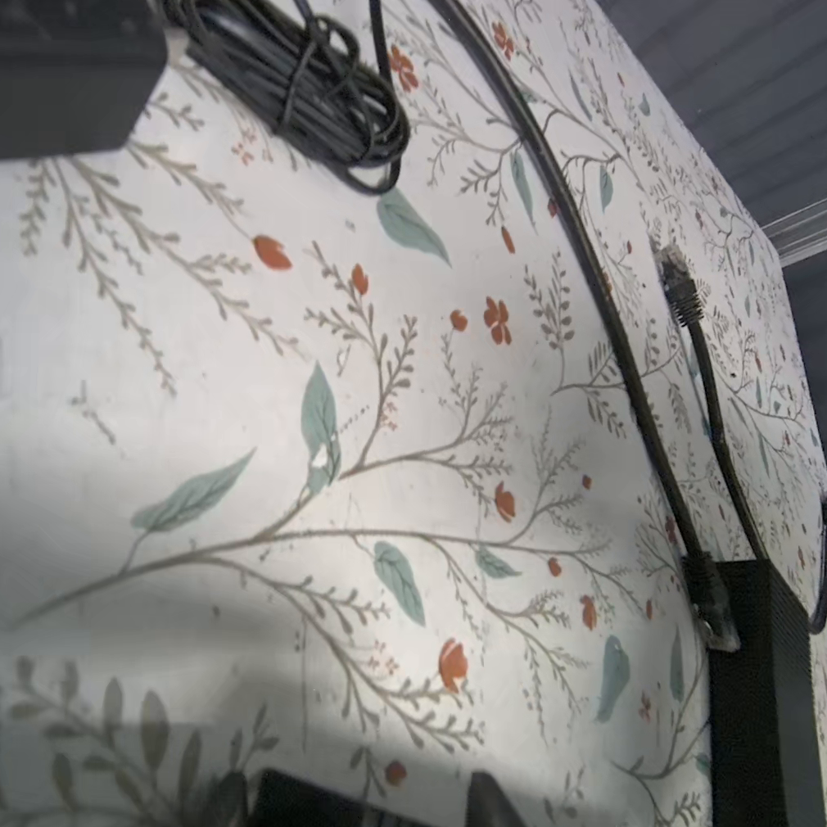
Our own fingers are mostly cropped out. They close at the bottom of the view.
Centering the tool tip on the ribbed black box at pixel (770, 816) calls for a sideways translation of seventeen centimetres right.
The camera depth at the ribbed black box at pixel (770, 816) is twenty-two centimetres.
